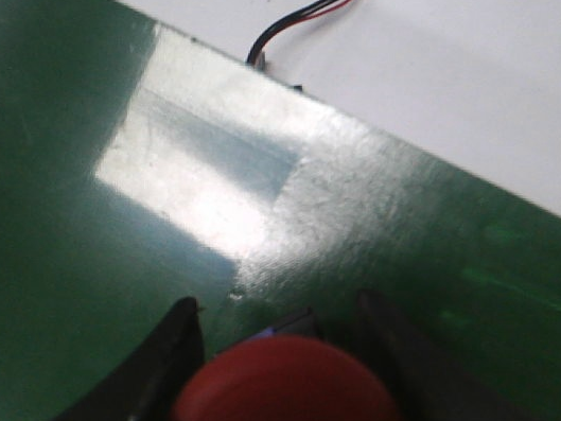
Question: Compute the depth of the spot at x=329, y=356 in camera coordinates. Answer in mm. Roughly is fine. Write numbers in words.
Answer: eighty-two millimetres

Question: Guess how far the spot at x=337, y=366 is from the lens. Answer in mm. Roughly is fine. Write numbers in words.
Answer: eighty-one millimetres

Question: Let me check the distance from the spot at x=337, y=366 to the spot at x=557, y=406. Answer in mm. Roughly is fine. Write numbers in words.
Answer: one hundred fourteen millimetres

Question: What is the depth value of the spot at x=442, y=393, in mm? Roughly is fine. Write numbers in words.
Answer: seventy-five millimetres

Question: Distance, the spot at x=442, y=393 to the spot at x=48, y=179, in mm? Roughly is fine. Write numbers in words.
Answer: one hundred fifty millimetres

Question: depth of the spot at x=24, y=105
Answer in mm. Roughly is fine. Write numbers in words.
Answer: one hundred eighty-three millimetres

